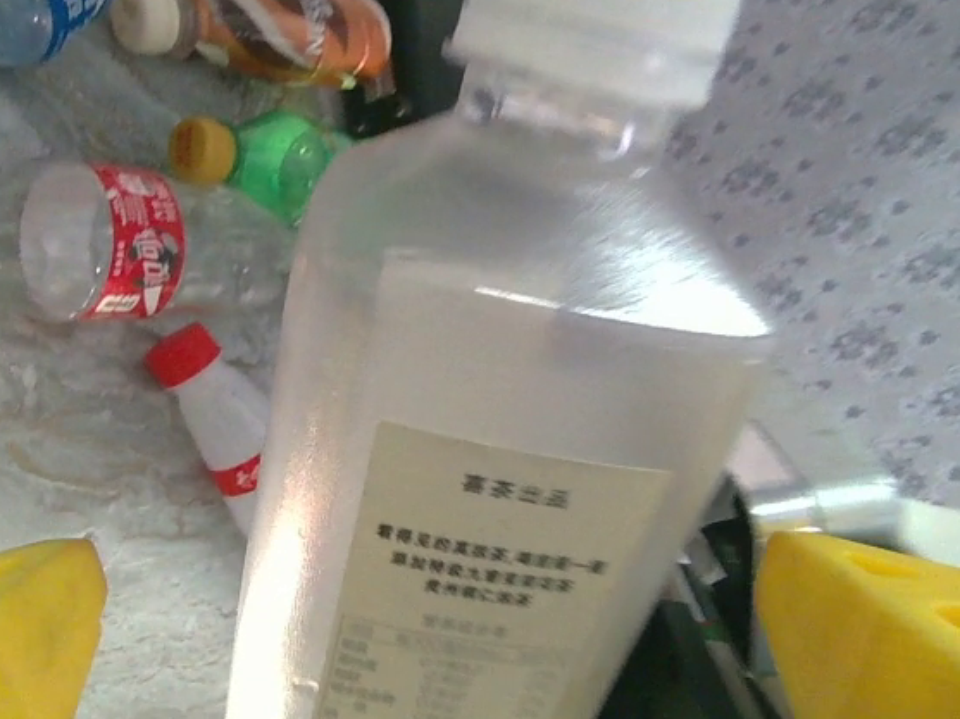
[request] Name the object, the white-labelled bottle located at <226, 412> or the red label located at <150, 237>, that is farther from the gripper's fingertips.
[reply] the white-labelled bottle
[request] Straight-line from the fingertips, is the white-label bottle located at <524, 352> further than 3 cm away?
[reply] yes
